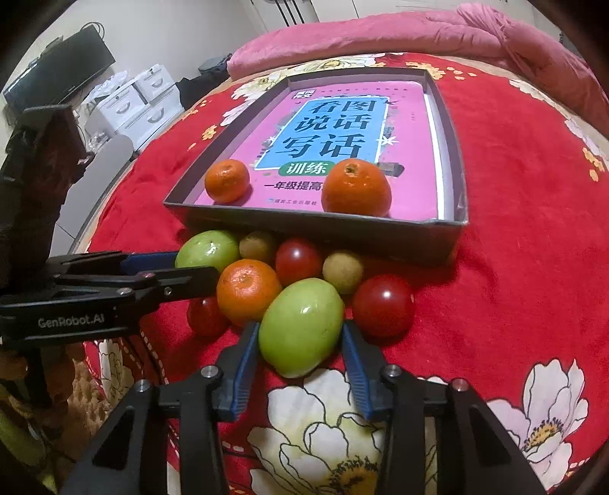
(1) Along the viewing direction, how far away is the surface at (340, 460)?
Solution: 0.081 meters.
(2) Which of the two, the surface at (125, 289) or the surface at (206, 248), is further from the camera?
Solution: The surface at (206, 248).
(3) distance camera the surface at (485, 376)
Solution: 0.075 meters.
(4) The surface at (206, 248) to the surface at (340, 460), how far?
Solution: 0.149 meters.
